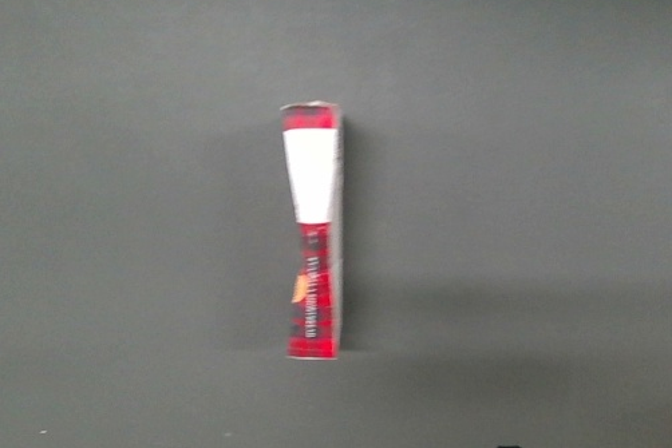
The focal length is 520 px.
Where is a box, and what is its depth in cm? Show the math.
Position in the image: (312, 234)
Endpoints: (310, 103), (316, 359)
Span in pixels = √((316 − 310)² + (359 − 103)²) = 256 px
Physical span ≈ 21.0 cm
Distance = focal length × physical span / span in pixels = 520 × 21.0 / 256 = 42.7 cm
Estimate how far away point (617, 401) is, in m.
0.562
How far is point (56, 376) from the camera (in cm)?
56.9
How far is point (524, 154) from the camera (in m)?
0.505
